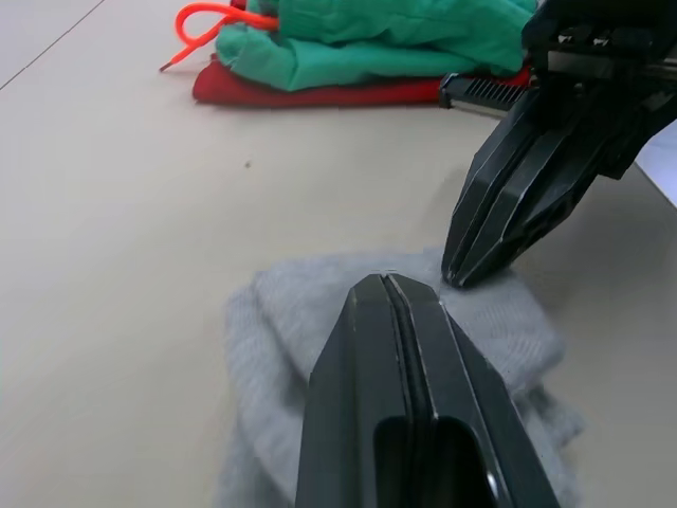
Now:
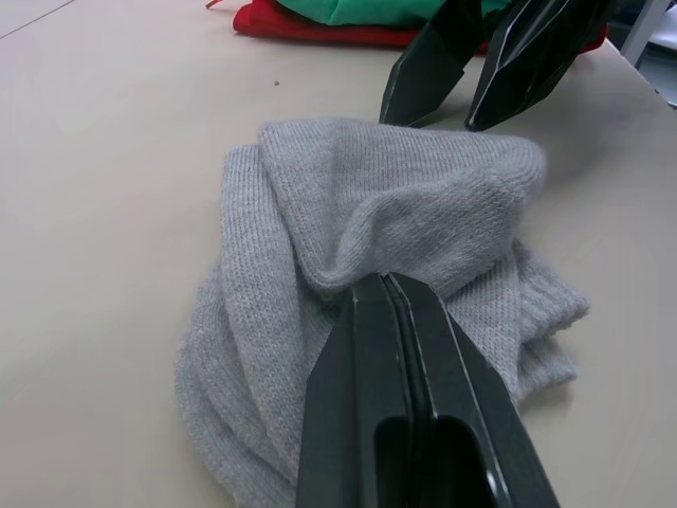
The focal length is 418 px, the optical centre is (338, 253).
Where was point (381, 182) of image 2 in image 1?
hidden
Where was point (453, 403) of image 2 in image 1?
on the gripper
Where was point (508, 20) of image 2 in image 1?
moved
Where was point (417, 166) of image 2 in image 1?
hidden
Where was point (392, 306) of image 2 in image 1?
on the gripper
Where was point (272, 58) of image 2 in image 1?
[237, 131]
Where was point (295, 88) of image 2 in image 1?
[265, 167]
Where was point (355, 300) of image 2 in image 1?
on the gripper
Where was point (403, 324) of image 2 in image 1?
on the gripper
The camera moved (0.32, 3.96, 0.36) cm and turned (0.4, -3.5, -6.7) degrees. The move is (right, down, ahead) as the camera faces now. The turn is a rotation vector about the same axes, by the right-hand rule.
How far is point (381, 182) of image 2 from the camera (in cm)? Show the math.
Match in image 1: hidden, so can't triangulate
Estimated depth ≈ 11.3 cm
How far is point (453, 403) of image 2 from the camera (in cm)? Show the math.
Match in image 1: it moves with the camera, so can't triangulate
Estimated depth ≈ 5.8 cm
